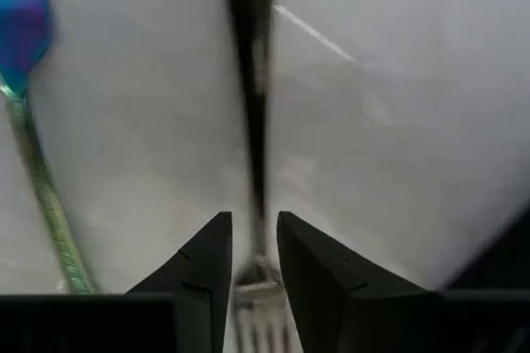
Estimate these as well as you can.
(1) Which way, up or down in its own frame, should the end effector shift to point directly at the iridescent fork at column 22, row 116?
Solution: up
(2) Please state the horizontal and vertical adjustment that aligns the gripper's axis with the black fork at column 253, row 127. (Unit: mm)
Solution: 3 to the left, then 32 up
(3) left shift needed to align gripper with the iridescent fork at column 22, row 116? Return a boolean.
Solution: True
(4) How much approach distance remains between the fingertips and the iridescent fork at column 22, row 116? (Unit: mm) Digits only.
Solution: 5
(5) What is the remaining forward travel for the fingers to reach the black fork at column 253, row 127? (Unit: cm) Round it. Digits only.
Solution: 2
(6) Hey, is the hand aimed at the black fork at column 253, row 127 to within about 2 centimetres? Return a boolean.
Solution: False
